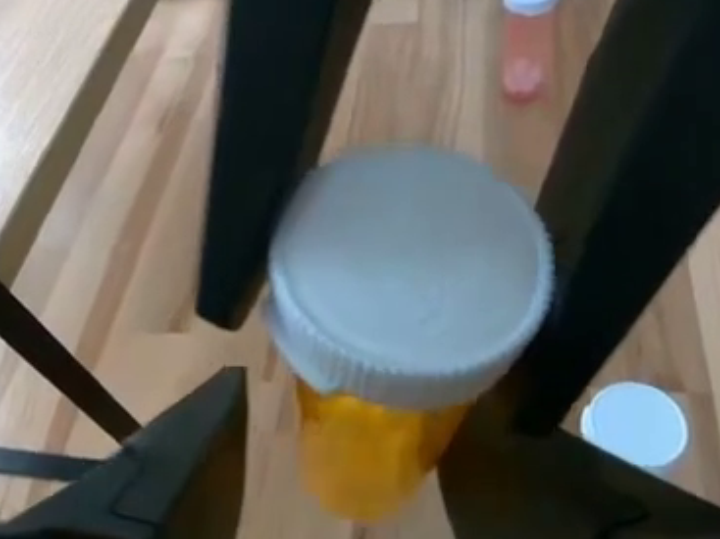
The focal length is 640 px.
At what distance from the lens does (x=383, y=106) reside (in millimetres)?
379

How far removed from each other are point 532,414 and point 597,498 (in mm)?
11

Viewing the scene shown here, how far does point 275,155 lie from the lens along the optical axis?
0.198 feet

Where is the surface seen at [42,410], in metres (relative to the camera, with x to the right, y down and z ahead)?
(-0.149, 0.066, 0.282)

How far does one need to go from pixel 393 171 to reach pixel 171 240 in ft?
0.950

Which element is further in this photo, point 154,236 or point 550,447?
point 154,236

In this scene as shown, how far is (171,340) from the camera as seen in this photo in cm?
29.7

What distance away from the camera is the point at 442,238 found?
63 mm

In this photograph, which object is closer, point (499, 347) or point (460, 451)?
point (499, 347)

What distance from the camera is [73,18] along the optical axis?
20.6 cm

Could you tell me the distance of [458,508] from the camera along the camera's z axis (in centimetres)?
9.5

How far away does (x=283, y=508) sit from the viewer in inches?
9.60

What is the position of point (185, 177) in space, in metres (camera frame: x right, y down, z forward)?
(-0.103, -0.054, 0.366)

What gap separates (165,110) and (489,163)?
0.689 ft

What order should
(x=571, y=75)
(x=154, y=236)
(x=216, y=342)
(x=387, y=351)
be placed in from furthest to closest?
(x=571, y=75)
(x=154, y=236)
(x=216, y=342)
(x=387, y=351)

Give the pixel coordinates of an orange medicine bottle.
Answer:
[377, 430]

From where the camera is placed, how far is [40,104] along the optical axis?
0.180m
